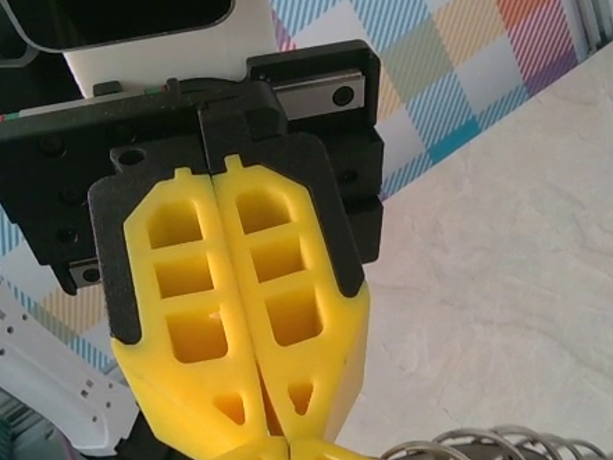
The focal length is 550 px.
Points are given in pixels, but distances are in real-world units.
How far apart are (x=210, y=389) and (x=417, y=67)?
0.76 meters

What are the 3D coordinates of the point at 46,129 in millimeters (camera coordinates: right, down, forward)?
(-58, -22, 121)

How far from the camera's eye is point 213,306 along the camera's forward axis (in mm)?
103

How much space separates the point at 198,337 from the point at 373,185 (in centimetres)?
8.0

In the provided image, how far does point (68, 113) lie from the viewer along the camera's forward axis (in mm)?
125

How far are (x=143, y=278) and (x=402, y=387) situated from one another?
498 millimetres

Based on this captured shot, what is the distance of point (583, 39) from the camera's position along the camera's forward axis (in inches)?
32.83

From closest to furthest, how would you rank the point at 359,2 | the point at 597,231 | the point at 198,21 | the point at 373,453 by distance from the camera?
the point at 198,21 → the point at 373,453 → the point at 597,231 → the point at 359,2

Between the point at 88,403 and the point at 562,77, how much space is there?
0.73 metres

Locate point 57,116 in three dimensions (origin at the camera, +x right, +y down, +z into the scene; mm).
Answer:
(-57, -26, 125)

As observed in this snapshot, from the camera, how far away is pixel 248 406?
9.5 cm

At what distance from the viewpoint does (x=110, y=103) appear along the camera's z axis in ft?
0.42

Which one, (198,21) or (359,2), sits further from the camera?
(359,2)

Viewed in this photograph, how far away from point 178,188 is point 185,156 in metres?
0.01

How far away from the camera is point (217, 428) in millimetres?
93

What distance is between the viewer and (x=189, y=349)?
105 millimetres

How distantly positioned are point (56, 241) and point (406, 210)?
0.65 meters

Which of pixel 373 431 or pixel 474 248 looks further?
pixel 474 248

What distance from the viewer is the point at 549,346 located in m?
0.51

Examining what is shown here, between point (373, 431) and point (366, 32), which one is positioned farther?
point (366, 32)

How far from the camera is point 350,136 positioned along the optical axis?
0.16 meters

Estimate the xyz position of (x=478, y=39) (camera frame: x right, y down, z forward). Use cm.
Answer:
(24.3, -26.8, 79.6)

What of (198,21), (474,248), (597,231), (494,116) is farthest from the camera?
(494,116)
